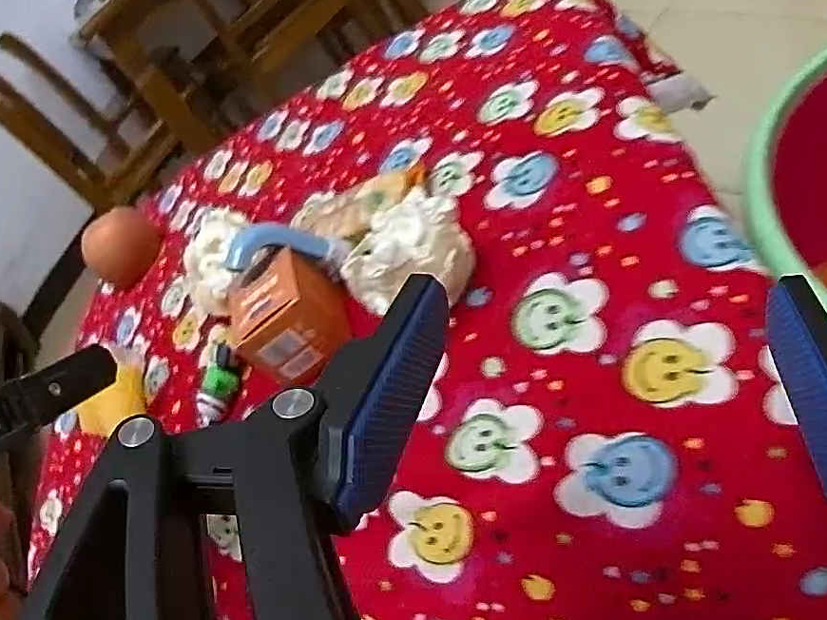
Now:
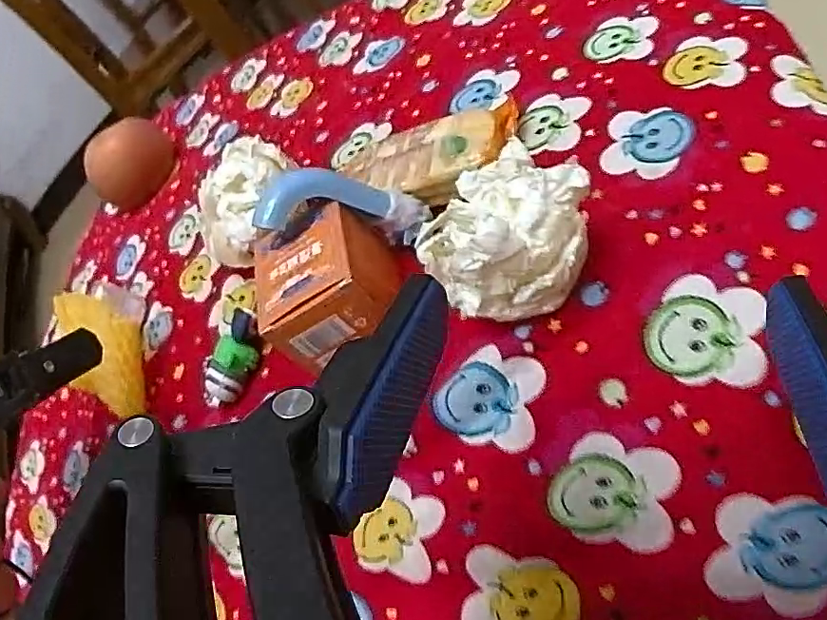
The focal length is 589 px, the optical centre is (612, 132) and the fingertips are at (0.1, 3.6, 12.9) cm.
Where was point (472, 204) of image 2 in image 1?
[380, 235]
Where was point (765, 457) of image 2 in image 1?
[603, 403]
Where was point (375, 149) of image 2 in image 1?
[320, 210]
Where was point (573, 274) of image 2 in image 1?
[458, 280]
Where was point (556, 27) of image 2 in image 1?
[459, 99]
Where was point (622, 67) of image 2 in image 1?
[506, 125]
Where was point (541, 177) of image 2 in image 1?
[424, 207]
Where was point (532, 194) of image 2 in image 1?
[417, 220]
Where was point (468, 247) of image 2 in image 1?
[371, 261]
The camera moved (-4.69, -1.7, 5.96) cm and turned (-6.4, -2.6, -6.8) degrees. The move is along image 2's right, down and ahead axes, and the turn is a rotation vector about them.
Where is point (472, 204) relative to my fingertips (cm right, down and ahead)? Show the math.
Match in image 1: (380, 235)
Lens distortion: too large to triangulate
Depth by eye ≈ 18.1 cm
Right of the camera = (x − centre x) × depth / focal length = (472 − 612) × 18.1 / 589 = -4.3 cm
Down from the camera = (y − centre y) × depth / focal length = (204 − 132) × 18.1 / 589 = 2.2 cm
From the fingertips = (right, down, depth) − fingertips = (-4.3, 2.2, 18.1) − (0.1, 3.6, 12.9) = (-4.4, -1.4, 5.2) cm
Would closing now pinch that exact spot? no
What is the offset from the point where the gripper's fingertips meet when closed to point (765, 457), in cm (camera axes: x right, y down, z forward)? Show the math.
Match in image 1: (603, 403)
Lens distortion: too large to triangulate
Depth by eye ≈ 14.1 cm
Right of the camera ≈ 4.2 cm
Down from the camera ≈ 9.0 cm
From the fingertips = (right, down, depth) − fingertips = (4.2, 9.0, 14.1) − (0.1, 3.6, 12.9) = (4.1, 5.4, 1.2) cm
Would closing now pinch that exact spot? no
